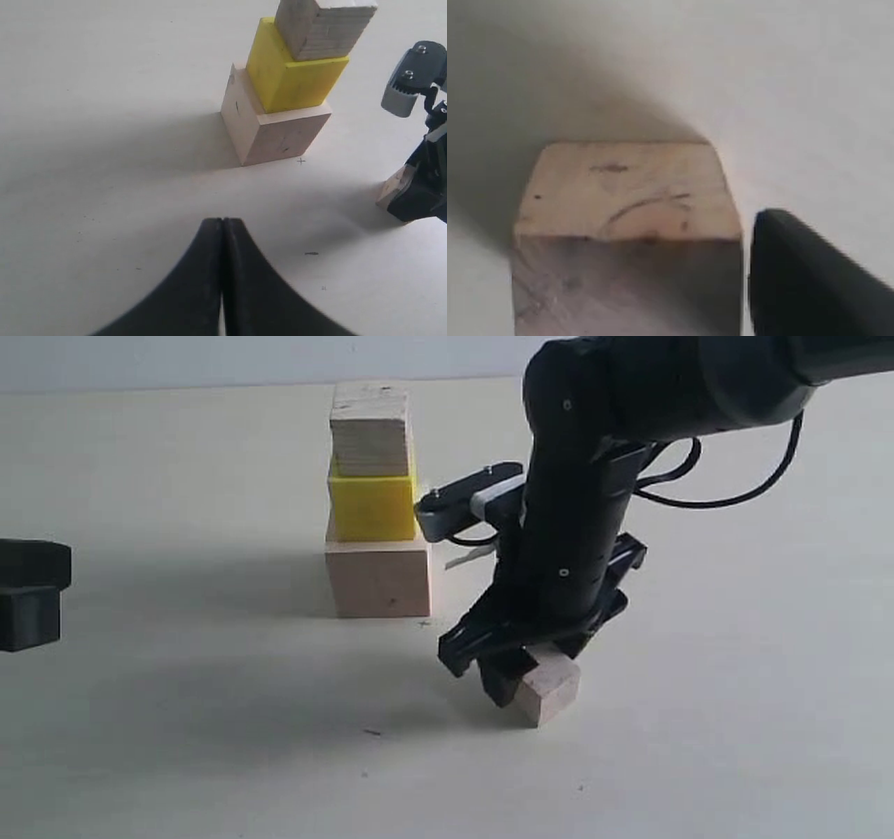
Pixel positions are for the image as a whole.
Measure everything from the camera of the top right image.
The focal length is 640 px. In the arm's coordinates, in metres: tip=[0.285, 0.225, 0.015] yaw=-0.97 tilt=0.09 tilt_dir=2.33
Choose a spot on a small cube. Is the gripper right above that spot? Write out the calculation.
Small cube: at (630, 276)
Where the gripper would land: (595, 262)
Offset right in the picture ~ 0.007 m
Offset up in the picture ~ 0.006 m, after correcting for the viewing angle (in raw pixels, the point is below the landing spot)
Picture right, in the arm's axes = (cos(yaw), sin(yaw)) = (cos(-0.97), sin(-0.97)) = (0.565, -0.825)
Picture up, in the arm's axes = (-sin(yaw), cos(yaw)) = (0.825, 0.565)
Move = offset right * picture right + offset up * picture up = 0.007 * (0.565, -0.825) + 0.006 * (0.825, 0.565) = (0.009, -0.002) m
Goal = tip + move = (0.285, 0.225) + (0.009, -0.002) = (0.294, 0.223) m
Length of the move = sqrt(0.009**2 + (-0.002)**2) = 0.009 m
Lined up (within 0.02 m)? 0.009 < 0.02, so yes
